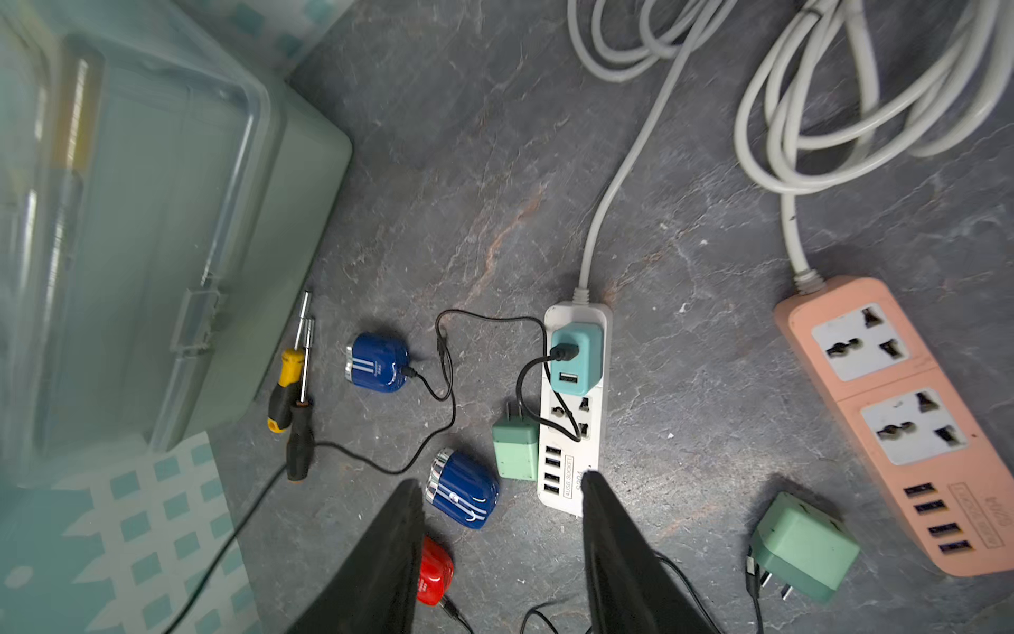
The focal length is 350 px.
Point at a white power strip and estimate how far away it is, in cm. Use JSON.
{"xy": [568, 458], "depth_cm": 28.8}
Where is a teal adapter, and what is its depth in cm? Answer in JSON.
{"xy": [575, 375], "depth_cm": 23.2}
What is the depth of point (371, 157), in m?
0.392
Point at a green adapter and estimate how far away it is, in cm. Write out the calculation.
Location: (804, 547)
Edge pixels: (783, 581), (824, 513)
Size in pixels = √((824 - 783)² + (581 - 513)²) = 79 px
True size ≈ 5.0 cm
Depth = focal length · true size / size in pixels = 350 · 5.0 / 79 = 22.2 cm
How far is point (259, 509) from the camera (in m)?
0.543
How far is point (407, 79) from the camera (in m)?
0.363
